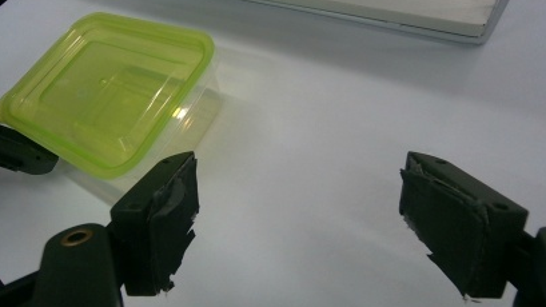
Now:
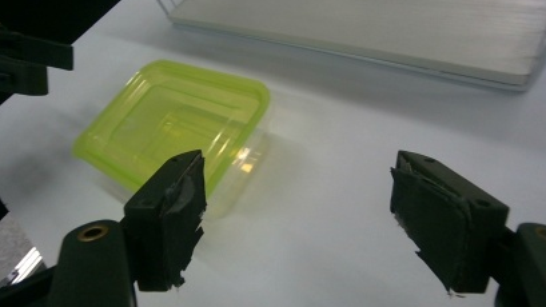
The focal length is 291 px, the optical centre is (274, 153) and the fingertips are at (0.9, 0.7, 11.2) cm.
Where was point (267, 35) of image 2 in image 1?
out of view
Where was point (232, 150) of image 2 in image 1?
[170, 107]
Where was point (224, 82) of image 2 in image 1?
[165, 34]
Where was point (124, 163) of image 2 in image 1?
[62, 131]
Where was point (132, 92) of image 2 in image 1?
[65, 50]
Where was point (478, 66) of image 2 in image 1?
[437, 16]
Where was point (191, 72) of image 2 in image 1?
[130, 25]
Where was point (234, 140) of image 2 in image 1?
[172, 98]
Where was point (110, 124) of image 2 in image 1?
[39, 86]
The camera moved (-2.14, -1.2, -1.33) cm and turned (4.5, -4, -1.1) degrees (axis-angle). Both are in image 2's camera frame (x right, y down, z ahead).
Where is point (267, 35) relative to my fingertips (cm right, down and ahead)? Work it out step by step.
Match in image 1: out of view, so can't triangulate
Depth by eye ≈ 30.4 cm
Right of the camera = (x - centre x) · depth / focal length = (267 - 274) · 30.4 / 291 = -0.7 cm
Down from the camera = (y - centre y) · depth / focal length = (35 - 153) · 30.4 / 291 = -12.3 cm
Offset = (right, down, depth) - fingertips = (-0.7, -12.3, 30.4) - (0.9, 0.7, 11.2) = (-1.6, -13.0, 19.2) cm
Between the fingers? no
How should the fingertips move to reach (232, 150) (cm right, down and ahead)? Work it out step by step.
Match in image 1: (170, 107)
Lens distortion: small
Corrected for the turn = (170, 107) rotated by (-4.5, 4, 1.1) degrees = (194, 129)
Disparity in x = 194 - 232 = -38 px
Pixels from centre = 194 - 274 = -80 px
Depth = (focal length · move right - pixels from centre · move ahead) / disparity = (291 · (-2.14) - (-80) · (-1.33)) / (-38) = (-622.74 - 106.4) / (-38) = -729.14 / (-38) = 19.2 cm
Right of the camera = (x - centre x) · depth / focal length = (232 - 274) · 19.2 / 291 = -2.8 cm
Down from the camera = (y - centre y) · depth / focal length = (150 - 153) · 19.2 / 291 = -0.2 cm
Offset = (right, down, depth) - fingertips = (-2.8, -0.2, 19.2) - (0.9, 0.7, 11.2) = (-3.7, -0.9, 8.0) cm
Between the fingers? no
